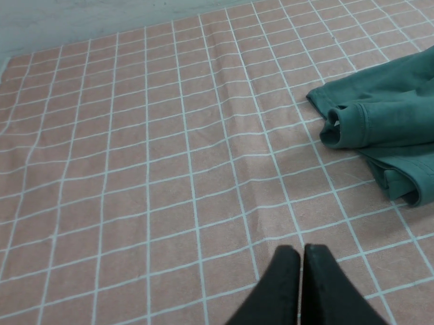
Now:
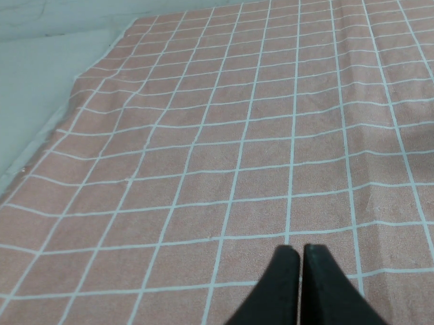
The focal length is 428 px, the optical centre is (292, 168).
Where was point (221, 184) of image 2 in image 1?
[136, 227]
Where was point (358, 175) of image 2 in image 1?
[247, 201]
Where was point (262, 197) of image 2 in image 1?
[174, 233]
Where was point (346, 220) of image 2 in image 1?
[244, 241]
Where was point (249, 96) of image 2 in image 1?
[144, 137]
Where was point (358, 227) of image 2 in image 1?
[253, 245]
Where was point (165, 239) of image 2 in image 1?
[100, 285]
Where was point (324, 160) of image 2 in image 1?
[219, 191]
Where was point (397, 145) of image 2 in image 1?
[274, 170]
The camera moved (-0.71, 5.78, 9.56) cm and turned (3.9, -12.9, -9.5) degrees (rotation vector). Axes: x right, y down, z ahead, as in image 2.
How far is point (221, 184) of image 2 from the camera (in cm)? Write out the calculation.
In image 1: (136, 227)
Lens distortion: small
Without the rotation = (136, 227) rotated by (-3.9, 12.9, 9.5) degrees = (228, 235)
Parallax in y = 235 - 184 = 51 px
Pixels from centre = 235 - 168 = 67 px
Depth = (focal length × move down - pixels from centre × move ahead) / parallax = (428 × 5.78 - 67 × 9.56) / 51 = (2473.84 - 640.52) / 51 = 1833.32 / 51 = 35.9 cm
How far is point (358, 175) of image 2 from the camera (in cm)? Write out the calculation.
In image 1: (247, 201)
Lens distortion: small
Without the rotation = (247, 201) rotated by (-3.9, 12.9, 9.5) degrees = (336, 231)
Parallax in y = 231 - 175 = 56 px
Pixels from centre = 231 - 168 = 63 px
Depth = (focal length × move down - pixels from centre × move ahead) / parallax = (428 × 5.78 - 63 × 9.56) / 56 = (2473.84 - 602.28) / 56 = 1871.56 / 56 = 33.4 cm
